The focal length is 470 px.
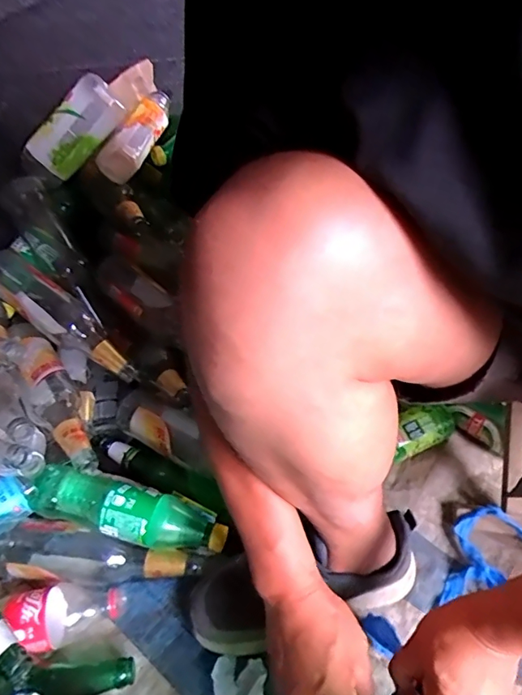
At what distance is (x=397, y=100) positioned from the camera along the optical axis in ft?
0.645

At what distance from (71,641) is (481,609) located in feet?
1.411

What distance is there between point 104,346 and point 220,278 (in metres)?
0.500

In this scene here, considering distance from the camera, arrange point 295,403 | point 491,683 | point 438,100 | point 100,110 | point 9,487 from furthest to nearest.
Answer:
point 100,110 → point 9,487 → point 491,683 → point 295,403 → point 438,100

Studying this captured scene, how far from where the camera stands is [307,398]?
0.249 meters

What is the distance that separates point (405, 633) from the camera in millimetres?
554

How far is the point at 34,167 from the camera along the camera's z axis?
697mm

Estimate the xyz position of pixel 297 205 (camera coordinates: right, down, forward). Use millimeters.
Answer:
(16, -62, 206)

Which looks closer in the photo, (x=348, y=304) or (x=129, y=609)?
(x=348, y=304)

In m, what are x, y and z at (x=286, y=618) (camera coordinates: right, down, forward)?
(0.022, 0.235, 0.409)

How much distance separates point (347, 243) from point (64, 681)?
0.527 metres

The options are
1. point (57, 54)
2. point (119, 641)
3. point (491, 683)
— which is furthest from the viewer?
point (57, 54)

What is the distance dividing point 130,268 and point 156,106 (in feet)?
0.865

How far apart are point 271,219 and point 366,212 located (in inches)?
1.71

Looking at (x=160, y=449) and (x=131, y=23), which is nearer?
(x=160, y=449)

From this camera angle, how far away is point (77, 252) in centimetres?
71.7

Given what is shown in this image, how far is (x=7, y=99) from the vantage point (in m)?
0.706

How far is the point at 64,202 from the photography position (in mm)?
741

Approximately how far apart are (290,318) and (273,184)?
0.061m

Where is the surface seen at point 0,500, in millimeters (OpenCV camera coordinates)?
(-330, 193, 597)

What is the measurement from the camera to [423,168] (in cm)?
20.0

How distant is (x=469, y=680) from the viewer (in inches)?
14.61

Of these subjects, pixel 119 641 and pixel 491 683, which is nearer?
pixel 491 683
